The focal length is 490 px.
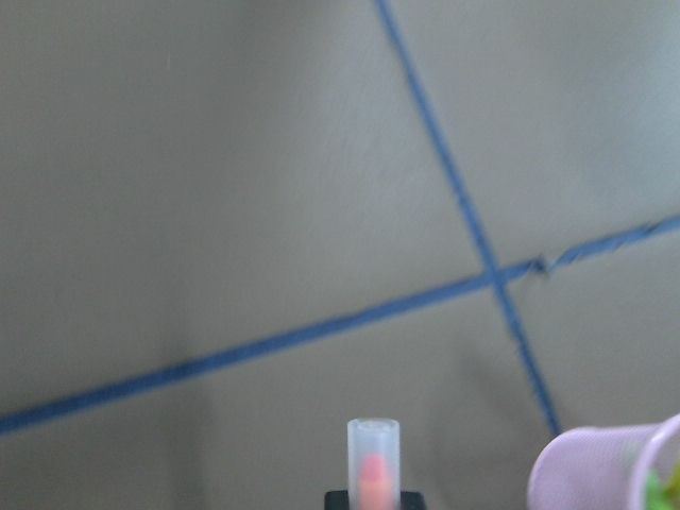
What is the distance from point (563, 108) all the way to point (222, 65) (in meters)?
0.247

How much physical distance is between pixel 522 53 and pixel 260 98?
200 millimetres

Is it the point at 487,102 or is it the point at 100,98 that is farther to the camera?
the point at 487,102

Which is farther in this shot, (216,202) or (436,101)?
(436,101)

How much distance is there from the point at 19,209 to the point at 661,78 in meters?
0.462

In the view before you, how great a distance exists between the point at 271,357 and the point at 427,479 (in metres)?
0.110

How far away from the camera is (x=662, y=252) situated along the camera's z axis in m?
0.331

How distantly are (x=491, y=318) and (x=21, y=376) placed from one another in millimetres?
271

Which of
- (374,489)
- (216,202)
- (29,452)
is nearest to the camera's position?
(374,489)

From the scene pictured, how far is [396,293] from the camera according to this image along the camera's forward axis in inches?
11.96

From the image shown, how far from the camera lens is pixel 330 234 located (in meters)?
0.313

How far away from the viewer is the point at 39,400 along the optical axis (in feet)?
0.874

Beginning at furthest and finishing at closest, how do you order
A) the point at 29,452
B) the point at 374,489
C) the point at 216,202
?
1. the point at 216,202
2. the point at 29,452
3. the point at 374,489

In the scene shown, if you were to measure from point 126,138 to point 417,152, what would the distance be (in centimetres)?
19.1

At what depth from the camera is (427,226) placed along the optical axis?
0.320 meters

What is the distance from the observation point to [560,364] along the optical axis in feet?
0.983

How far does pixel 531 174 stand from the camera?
0.340 meters

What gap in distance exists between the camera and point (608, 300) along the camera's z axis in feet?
1.037

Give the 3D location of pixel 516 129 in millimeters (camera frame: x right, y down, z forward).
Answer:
(125, -91, 351)

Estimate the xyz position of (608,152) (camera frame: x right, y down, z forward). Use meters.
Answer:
(0.191, -0.075, 0.352)

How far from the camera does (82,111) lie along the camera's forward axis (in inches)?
12.73

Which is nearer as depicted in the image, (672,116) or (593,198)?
(593,198)

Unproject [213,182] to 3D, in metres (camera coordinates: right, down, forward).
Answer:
(-0.082, -0.048, 0.317)
